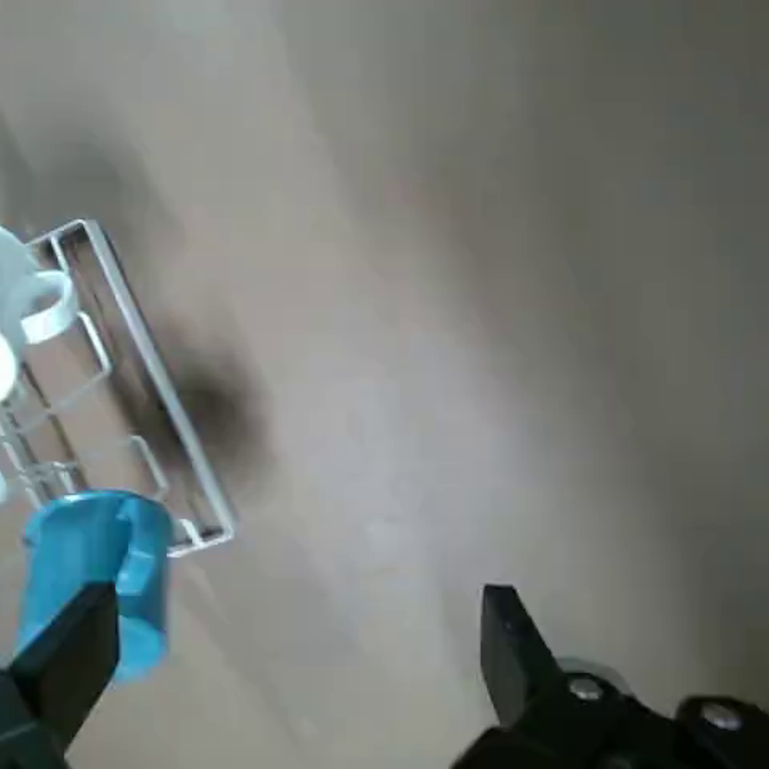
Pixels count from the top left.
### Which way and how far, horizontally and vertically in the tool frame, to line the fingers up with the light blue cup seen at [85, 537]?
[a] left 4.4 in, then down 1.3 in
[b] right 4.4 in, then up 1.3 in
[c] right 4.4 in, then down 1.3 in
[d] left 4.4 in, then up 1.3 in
[a] left 4.4 in, then down 1.3 in

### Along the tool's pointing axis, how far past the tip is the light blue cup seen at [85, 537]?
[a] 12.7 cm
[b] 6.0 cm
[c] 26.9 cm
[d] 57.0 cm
[a] 12.7 cm

